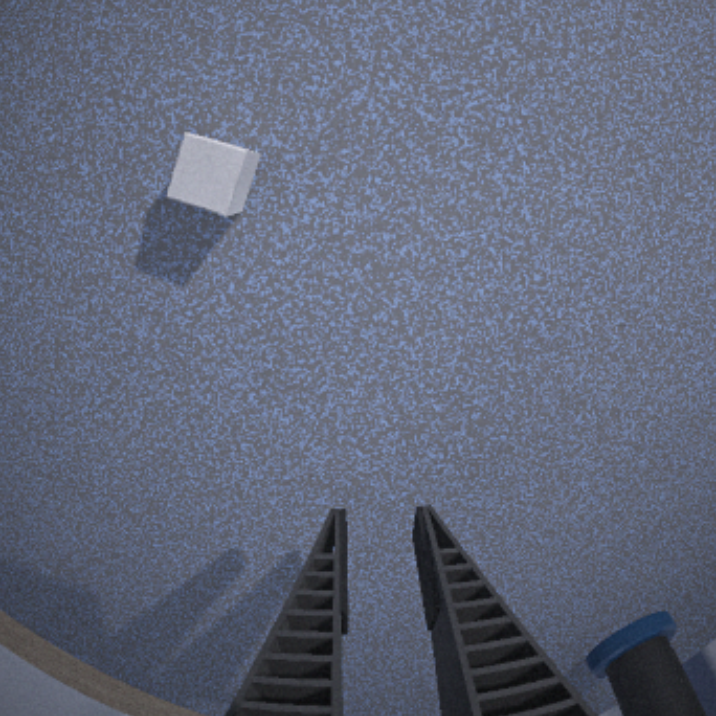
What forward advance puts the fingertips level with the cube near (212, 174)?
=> 30 mm
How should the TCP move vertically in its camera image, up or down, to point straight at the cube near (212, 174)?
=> Up
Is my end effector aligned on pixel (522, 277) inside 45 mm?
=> No
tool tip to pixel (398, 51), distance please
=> 149 mm
